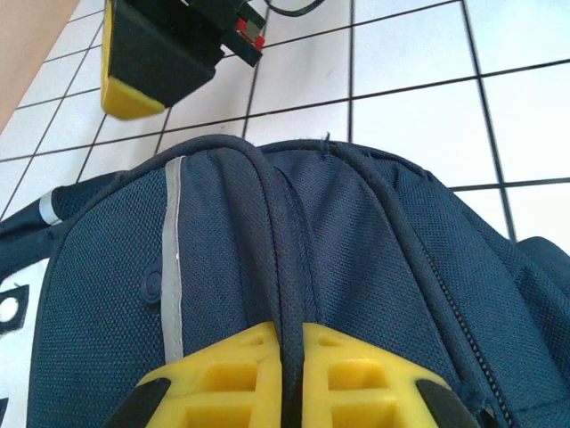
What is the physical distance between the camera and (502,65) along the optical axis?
0.886 feet

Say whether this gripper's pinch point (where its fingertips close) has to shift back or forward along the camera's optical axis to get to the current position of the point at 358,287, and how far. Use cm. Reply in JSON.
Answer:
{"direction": "forward", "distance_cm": 2.4}

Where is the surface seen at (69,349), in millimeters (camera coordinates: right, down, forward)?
(-84, 52, 138)

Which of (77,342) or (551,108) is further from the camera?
(551,108)

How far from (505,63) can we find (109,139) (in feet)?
1.300

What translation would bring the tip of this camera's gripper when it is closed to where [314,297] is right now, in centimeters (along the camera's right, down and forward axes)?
(0.9, -0.8, 2.1)

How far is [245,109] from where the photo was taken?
0.347m

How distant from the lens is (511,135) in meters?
0.241

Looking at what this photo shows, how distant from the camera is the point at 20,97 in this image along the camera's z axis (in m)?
0.553

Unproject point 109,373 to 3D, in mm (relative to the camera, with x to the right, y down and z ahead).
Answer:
(-63, 57, 127)

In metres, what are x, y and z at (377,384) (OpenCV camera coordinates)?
(0.019, 0.035, 0.072)

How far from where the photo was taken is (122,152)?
382 mm

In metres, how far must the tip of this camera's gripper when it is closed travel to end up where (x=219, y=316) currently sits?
0.026

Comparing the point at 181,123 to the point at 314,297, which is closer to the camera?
the point at 314,297

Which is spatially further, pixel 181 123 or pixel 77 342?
pixel 181 123

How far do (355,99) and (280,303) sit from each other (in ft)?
0.850

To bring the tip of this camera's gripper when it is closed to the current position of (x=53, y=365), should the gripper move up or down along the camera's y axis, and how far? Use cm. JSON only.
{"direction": "down", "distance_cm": 2.6}

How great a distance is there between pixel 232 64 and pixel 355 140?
7.39 inches

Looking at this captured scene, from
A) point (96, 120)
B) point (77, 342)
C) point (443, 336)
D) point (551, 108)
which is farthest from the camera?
point (96, 120)

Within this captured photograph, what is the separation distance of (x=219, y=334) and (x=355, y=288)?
4.6 centimetres

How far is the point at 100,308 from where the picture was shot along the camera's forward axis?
0.138 metres

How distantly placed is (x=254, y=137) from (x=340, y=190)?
20.1 centimetres

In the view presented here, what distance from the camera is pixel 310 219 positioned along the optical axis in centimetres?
13.2

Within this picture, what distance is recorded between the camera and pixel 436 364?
0.101 m

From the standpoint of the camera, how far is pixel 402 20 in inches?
13.00

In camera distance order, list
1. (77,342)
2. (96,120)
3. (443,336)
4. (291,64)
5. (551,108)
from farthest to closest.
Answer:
(96,120) > (291,64) > (551,108) > (77,342) > (443,336)

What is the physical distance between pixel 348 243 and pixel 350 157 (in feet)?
0.137
